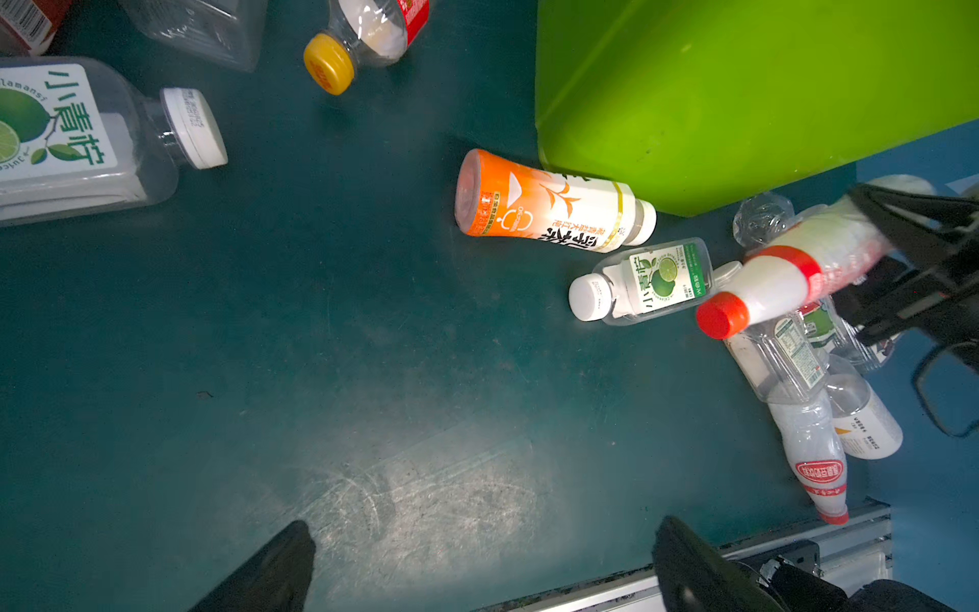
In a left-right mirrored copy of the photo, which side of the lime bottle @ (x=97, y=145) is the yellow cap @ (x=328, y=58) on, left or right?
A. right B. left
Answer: B
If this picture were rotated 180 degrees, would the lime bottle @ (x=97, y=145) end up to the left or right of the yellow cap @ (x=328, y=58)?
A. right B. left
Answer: A
